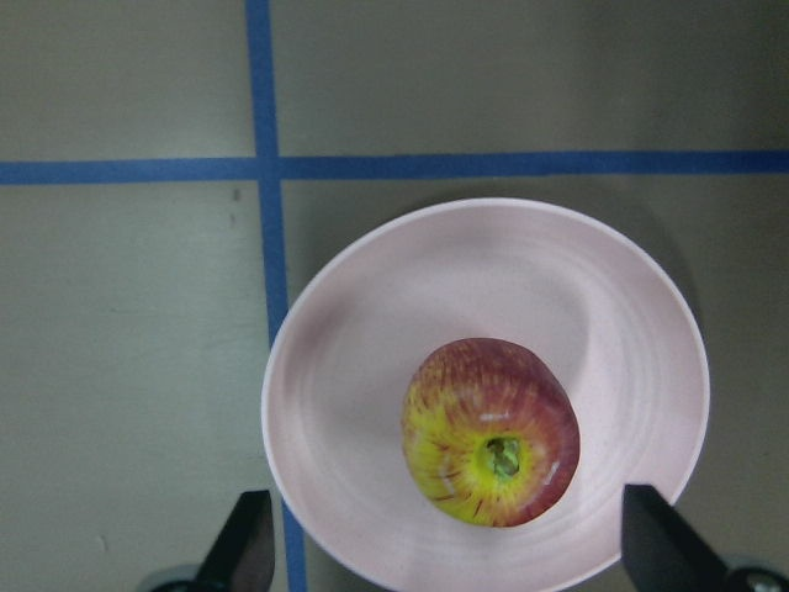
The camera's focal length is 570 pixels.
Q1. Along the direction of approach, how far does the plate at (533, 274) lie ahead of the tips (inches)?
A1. 4.1 in.

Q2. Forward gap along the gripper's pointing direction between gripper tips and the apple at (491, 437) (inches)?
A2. 1.9 in.

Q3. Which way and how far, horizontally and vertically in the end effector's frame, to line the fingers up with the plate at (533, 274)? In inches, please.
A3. Right 1.9 in, then up 2.3 in.

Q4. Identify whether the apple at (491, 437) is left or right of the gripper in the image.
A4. Right.

